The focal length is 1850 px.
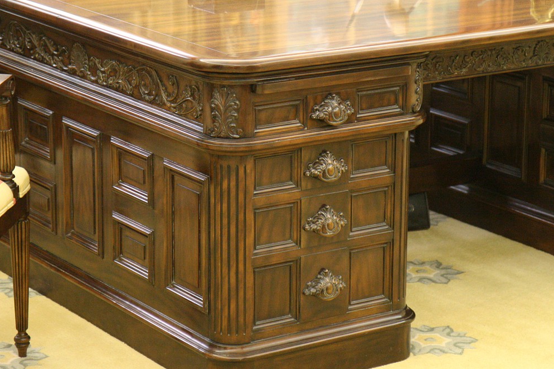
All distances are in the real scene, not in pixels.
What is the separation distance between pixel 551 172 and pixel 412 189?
1.57 feet

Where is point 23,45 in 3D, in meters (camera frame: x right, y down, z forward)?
(-0.68, -0.37, 4.97)

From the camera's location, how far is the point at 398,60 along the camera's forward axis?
13.6ft

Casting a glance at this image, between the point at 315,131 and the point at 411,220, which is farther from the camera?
the point at 411,220

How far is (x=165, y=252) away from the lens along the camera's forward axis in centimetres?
438

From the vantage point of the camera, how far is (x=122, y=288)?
15.4 feet

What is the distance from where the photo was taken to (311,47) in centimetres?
396

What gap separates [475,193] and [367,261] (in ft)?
6.33

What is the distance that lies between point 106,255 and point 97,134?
32cm

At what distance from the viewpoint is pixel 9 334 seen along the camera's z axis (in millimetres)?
4793

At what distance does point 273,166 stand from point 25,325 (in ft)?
2.81

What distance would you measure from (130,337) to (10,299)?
2.03 feet

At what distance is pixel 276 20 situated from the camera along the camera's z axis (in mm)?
4460

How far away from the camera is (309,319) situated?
4303 millimetres

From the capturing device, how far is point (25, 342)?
455 centimetres

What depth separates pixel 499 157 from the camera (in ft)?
20.1

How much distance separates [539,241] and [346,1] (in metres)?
1.35

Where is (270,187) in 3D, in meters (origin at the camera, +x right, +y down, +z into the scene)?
(-0.01, 0.01, 4.08)

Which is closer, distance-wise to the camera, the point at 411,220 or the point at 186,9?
the point at 186,9

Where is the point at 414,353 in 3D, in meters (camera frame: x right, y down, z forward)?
(0.34, 0.42, 4.62)

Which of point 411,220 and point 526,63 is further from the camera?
point 411,220
